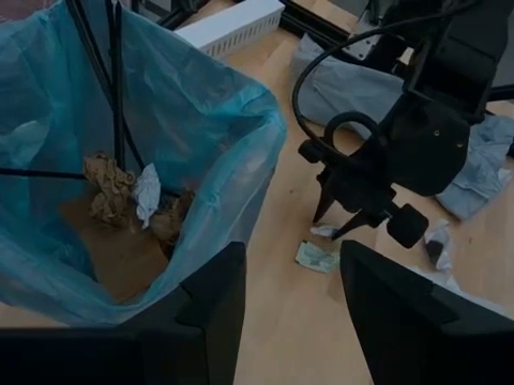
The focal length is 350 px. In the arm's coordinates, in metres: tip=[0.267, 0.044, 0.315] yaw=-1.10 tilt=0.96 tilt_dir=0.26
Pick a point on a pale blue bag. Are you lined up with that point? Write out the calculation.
Pale blue bag: pixel (17, 111)
Where the gripper would land, going straight down: (191, 371)
Gap right in the picture ≈ -0.162 m
Gap up in the picture ≈ 0.142 m
Picture right, in the arm's axes = (cos(yaw), sin(yaw)) = (cos(-1.10), sin(-1.10)) = (0.454, -0.891)
Picture up, in the arm's axes = (-sin(yaw), cos(yaw)) = (0.891, 0.454)
Move = gap right * picture right + gap up * picture up = -0.162 * (0.454, -0.891) + 0.142 * (0.891, 0.454) = (0.053, 0.209) m
New position = tip + move = (0.267, 0.044) + (0.053, 0.209) = (0.320, 0.253) m
Length of the move = sqrt(0.053^2 + 0.209^2) = 0.216 m
Lined up (within 0.02 m)? 0.216 >= 0.02, so no
